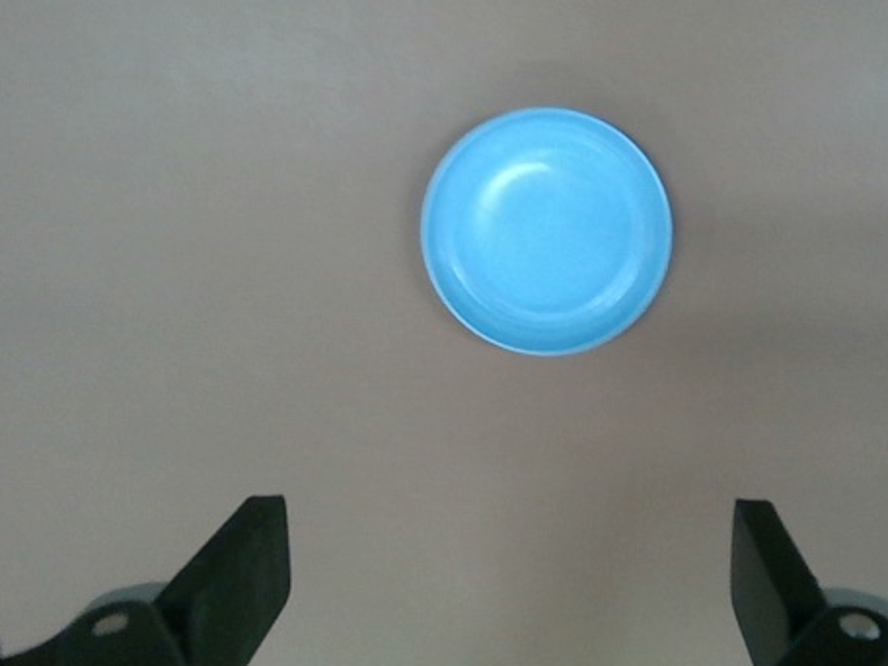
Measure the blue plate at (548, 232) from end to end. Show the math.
Real size ≈ 20.2 cm
Endpoints: (421, 231), (672, 231)
Size in pixels = 672 − 421 = 251 px
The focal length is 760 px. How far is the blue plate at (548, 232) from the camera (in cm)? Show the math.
Distance from the camera = focal length × real size ÷ size in pixels = 760 × 20.2 ÷ 251 = 61.2 cm
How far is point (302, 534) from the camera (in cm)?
66.9
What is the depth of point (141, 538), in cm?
66.5
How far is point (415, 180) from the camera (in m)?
0.62
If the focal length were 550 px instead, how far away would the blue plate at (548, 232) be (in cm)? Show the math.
Distance from the camera = focal length × real size ÷ size in pixels = 550 × 20.2 ÷ 251 = 44.3 cm
